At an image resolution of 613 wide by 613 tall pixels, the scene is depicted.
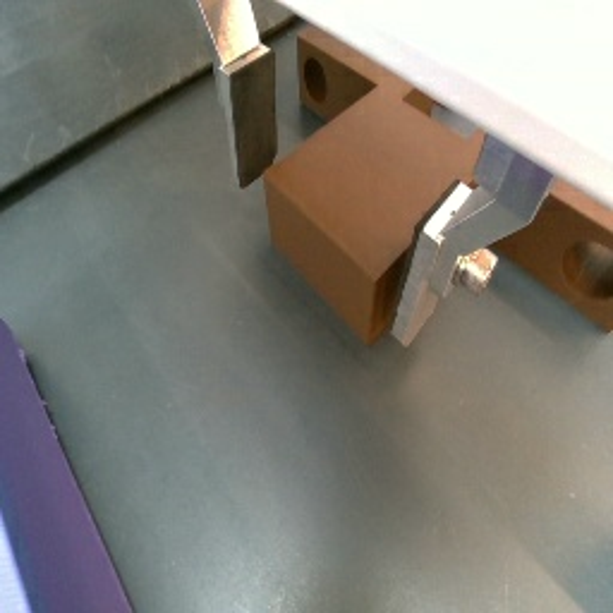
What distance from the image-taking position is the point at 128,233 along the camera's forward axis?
0.598ft

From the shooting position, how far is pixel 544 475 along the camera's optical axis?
0.119m

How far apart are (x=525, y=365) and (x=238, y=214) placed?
13.3 centimetres

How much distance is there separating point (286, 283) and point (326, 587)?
88 mm

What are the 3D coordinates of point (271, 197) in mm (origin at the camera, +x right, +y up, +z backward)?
(-11, 34, -153)

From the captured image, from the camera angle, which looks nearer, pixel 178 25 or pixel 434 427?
pixel 434 427

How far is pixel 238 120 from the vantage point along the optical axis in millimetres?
162

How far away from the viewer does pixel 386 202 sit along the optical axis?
0.137m

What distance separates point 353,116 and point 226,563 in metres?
0.139

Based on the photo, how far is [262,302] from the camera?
0.158m

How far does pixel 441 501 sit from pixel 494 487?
0.017 metres

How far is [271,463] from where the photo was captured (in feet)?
0.412

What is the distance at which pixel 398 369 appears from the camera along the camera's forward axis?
139 mm

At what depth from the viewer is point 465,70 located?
6.4 cm

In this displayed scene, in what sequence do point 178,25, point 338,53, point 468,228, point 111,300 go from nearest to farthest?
point 468,228
point 111,300
point 338,53
point 178,25

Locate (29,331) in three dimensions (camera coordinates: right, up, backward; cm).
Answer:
(-11.4, -0.7, -15.7)

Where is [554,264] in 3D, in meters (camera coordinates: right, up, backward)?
(0.100, 0.013, -0.146)

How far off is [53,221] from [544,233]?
0.741 ft

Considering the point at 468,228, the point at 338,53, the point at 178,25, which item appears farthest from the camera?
the point at 178,25

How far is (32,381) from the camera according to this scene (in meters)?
0.135

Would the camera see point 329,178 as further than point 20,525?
Yes

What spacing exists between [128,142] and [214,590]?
190mm

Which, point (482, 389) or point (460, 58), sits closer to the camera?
point (460, 58)
